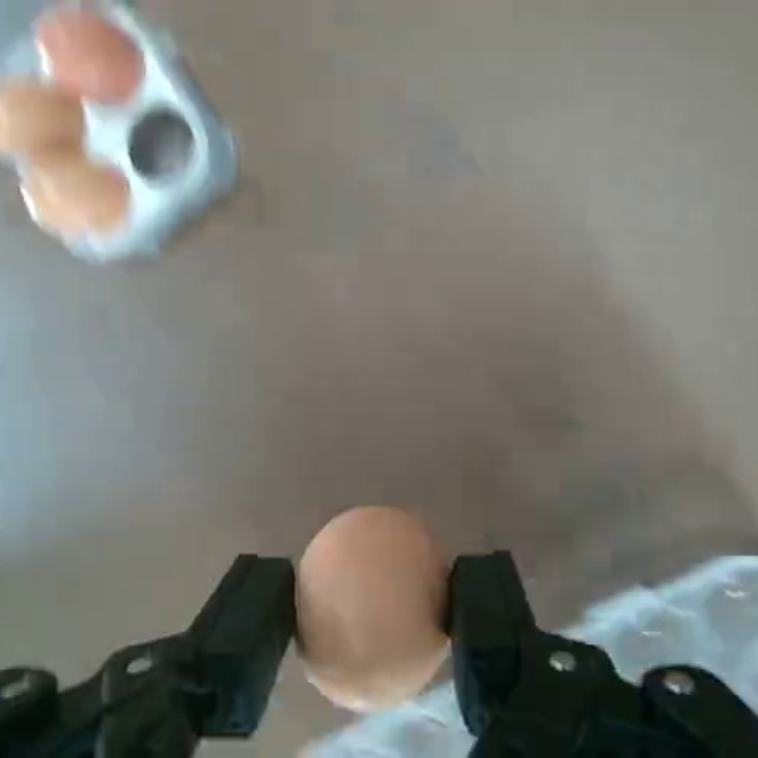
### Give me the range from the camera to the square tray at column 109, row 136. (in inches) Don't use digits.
Twelve inches.

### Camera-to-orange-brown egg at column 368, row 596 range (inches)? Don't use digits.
Five inches.

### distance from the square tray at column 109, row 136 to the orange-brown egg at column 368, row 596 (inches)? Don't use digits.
Twelve inches.

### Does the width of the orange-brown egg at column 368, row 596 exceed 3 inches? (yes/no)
No.

